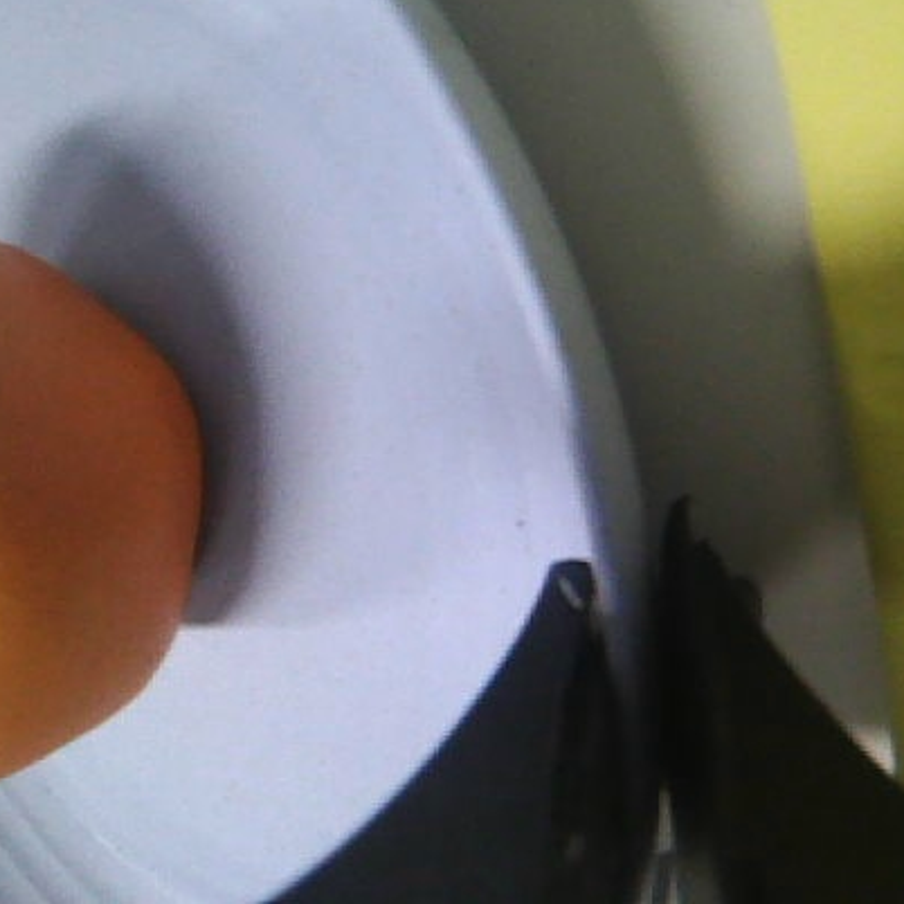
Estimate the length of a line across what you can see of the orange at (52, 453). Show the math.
Real size ≈ 6.3 cm
Edge pixels: (52, 268), (52, 749)
Size in pixels = 749 - 268 = 481 px
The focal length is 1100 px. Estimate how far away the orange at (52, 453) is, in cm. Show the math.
Depth = focal length × real size / size in pixels = 1100 × 6.3 / 481 = 14.4 cm
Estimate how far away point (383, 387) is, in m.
0.142
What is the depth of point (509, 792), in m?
0.073
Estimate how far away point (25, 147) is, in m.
0.169
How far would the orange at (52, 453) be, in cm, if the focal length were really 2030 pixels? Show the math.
Depth = focal length × real size / size in pixels = 2030 × 6.3 / 481 = 26.6 cm
